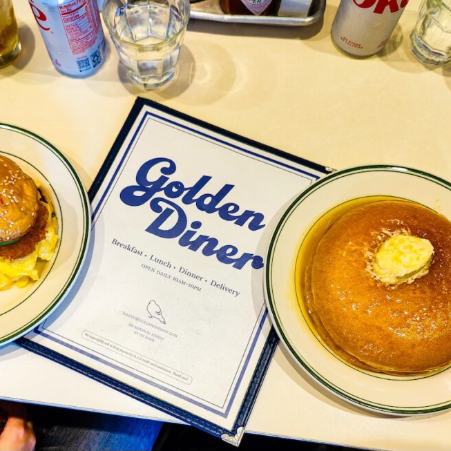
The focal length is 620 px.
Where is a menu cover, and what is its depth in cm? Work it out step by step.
Position in the image: (179, 271)
Edges: (157, 407), (202, 123)
Size in pixels = sqrt((202 - 157)^2 + (407 - 123)^2) = 288 px
Real size ≈ 30.1 cm
Depth = focal length * real size / size in pixels = 620 * 30.1 / 288 = 64.8 cm
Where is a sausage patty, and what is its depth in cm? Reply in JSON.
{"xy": [23, 241], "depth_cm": 63.2}
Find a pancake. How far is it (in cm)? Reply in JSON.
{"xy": [396, 307], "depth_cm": 56.8}
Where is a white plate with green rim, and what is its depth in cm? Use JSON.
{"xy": [387, 385], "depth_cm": 58.5}
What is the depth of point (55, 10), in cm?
61.9
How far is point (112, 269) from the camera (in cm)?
64.8
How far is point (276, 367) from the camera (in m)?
0.616
